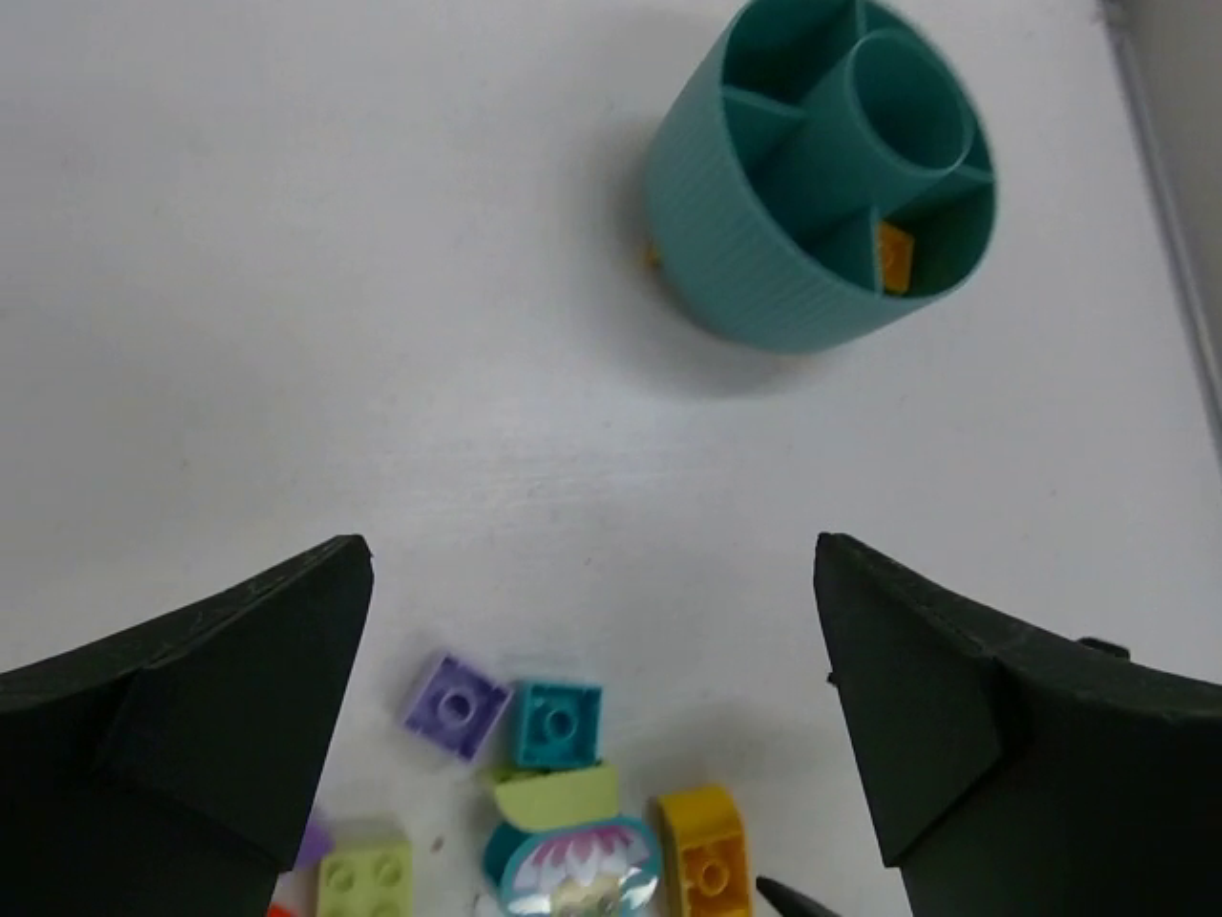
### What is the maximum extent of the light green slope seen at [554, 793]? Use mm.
~47 millimetres

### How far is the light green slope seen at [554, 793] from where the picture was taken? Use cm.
~28.0 centimetres

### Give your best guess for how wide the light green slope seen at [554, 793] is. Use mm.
~19 millimetres

